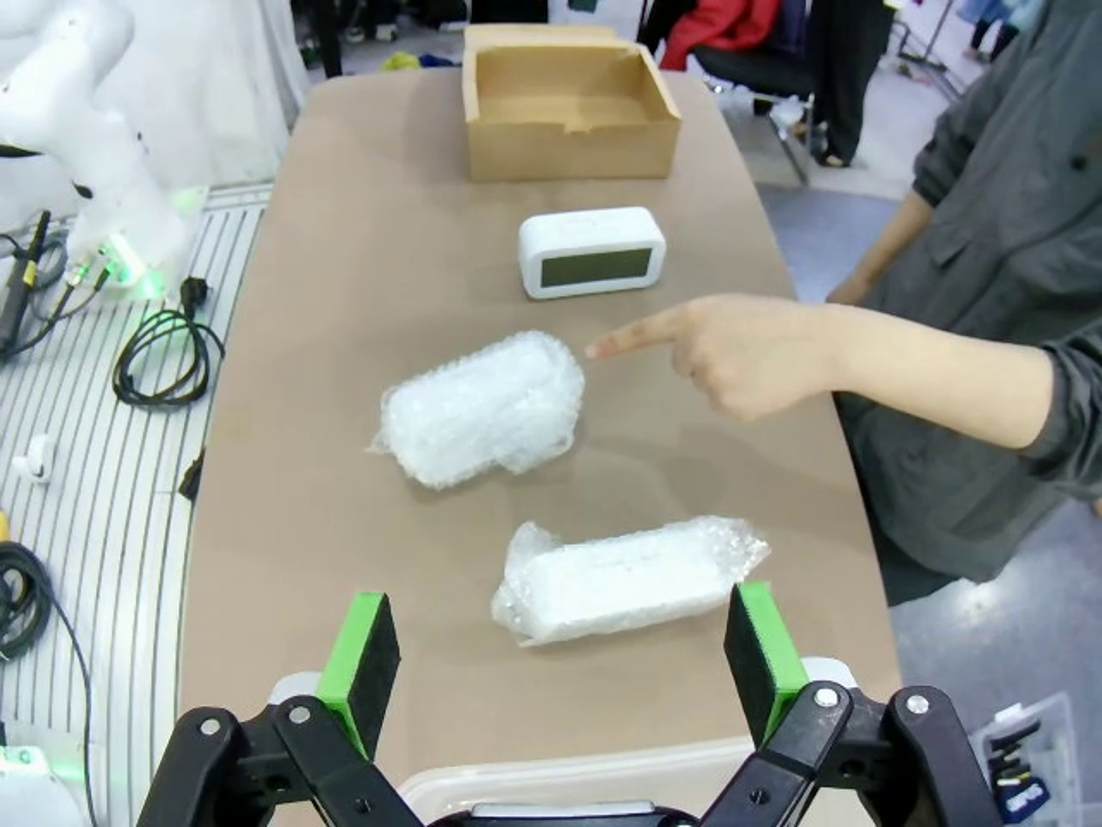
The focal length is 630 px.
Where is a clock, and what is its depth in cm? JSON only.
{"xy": [588, 250], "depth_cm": 56.5}
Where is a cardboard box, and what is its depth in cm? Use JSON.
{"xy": [563, 102], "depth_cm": 78.3}
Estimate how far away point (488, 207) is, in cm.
67.6
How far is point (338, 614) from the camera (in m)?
0.46
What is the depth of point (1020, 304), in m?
0.43
